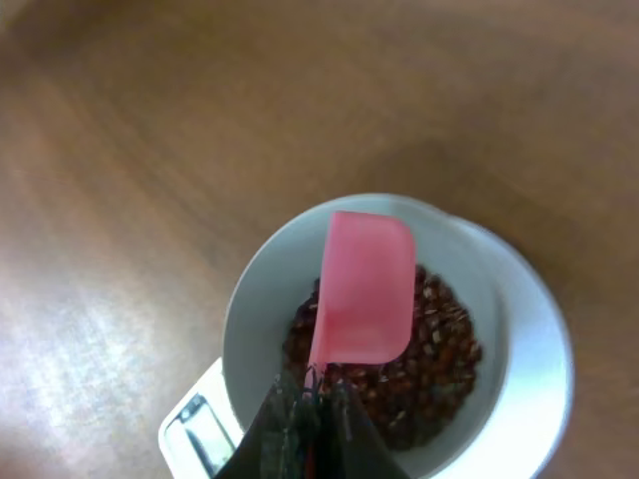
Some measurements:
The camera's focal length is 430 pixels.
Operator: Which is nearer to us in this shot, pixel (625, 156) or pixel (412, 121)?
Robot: pixel (625, 156)
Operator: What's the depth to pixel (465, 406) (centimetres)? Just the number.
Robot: 17.6
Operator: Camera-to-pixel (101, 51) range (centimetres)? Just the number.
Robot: 52.9
